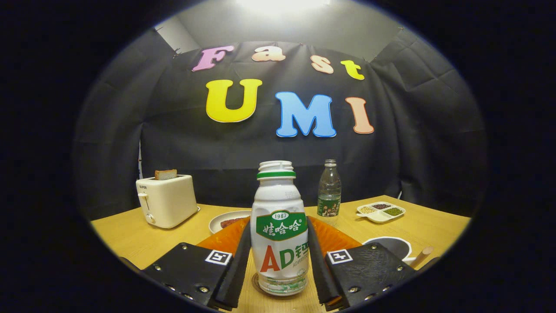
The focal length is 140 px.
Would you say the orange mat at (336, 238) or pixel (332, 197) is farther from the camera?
Pixel (332, 197).
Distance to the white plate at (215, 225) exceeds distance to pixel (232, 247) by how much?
231 millimetres.
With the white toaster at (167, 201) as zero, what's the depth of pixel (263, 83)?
384 millimetres.
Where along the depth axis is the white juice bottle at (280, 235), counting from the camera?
99 millimetres.
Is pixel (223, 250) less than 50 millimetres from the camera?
Nope.
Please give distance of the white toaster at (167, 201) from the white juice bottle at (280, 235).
398 millimetres.
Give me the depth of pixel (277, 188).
116 millimetres.
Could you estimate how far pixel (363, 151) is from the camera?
749 millimetres.
